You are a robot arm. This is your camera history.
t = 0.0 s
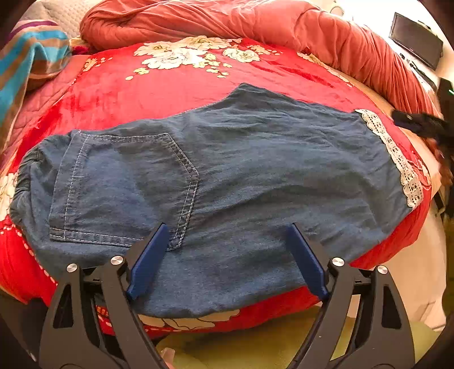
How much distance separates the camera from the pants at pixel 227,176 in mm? about 138 mm
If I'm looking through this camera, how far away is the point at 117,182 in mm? about 114 mm
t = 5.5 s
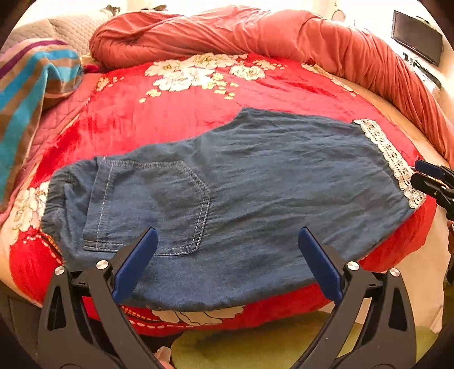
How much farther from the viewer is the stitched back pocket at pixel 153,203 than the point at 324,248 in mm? about 73 mm
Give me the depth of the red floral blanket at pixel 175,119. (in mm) about 261 mm
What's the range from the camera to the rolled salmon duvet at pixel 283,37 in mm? about 486 mm
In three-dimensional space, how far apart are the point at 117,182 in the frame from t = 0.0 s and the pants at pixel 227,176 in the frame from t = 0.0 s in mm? about 86 mm
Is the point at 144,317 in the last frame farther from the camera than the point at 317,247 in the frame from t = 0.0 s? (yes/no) yes
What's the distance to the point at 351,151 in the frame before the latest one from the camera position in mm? about 175 mm
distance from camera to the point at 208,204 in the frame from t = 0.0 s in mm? about 123 mm
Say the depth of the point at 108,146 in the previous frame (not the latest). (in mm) about 129 mm
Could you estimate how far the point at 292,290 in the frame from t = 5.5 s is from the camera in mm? about 117 mm
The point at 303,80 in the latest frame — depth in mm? about 419 mm
